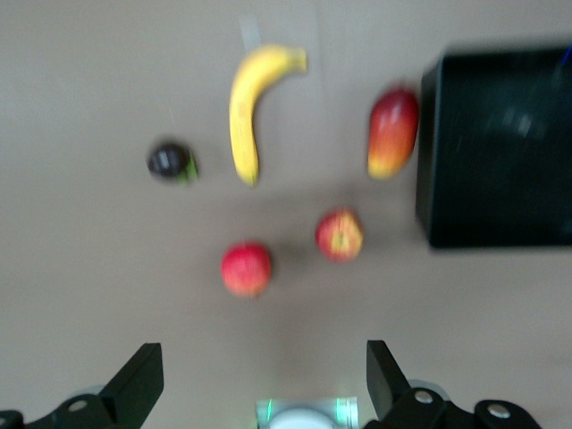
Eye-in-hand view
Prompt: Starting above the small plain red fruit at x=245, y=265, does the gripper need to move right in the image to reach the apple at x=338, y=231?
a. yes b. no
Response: a. yes

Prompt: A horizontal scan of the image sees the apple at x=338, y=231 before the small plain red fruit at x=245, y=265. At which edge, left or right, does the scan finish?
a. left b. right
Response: a. left

